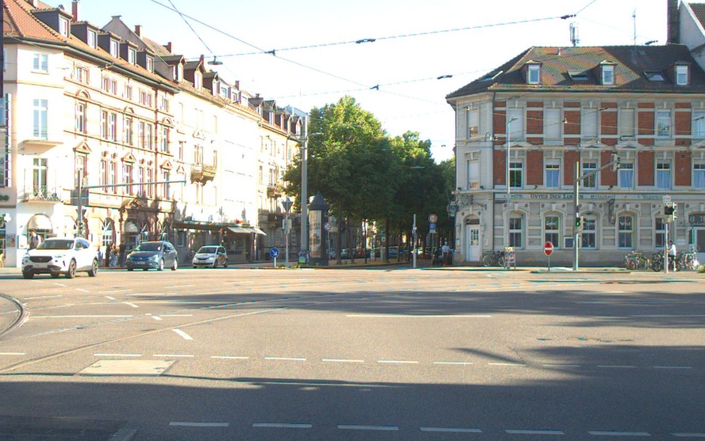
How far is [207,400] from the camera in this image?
7868 mm

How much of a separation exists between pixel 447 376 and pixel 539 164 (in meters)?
50.7

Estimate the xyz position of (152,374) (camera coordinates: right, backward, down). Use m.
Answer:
(-2.11, -8.99, 1.55)

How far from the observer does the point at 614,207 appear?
5889cm

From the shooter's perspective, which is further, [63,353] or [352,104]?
[352,104]

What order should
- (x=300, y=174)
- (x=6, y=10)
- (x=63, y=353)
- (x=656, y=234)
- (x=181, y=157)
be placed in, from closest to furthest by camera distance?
(x=6, y=10) → (x=63, y=353) → (x=656, y=234) → (x=300, y=174) → (x=181, y=157)

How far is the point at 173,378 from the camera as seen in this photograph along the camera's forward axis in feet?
29.1

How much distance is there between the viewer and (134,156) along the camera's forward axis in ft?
225

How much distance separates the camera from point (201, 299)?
65.7 feet

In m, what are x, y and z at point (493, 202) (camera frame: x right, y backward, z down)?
(9.45, -58.38, -1.15)

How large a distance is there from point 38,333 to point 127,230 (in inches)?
2202

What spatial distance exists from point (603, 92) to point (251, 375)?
5316 centimetres

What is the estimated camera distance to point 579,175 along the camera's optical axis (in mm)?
58876

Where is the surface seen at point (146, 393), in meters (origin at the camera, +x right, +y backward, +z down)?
(-1.95, -8.08, 1.57)

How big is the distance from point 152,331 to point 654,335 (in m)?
8.07

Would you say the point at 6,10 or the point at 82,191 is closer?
the point at 6,10

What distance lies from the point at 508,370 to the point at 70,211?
5334cm

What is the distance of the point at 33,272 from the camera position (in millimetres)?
31037

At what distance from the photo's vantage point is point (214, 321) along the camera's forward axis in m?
15.0

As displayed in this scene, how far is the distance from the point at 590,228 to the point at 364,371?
51.8 m

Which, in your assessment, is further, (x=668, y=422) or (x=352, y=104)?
(x=352, y=104)

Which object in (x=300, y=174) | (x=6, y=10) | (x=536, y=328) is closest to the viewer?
(x=6, y=10)

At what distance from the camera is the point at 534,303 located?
2003 cm
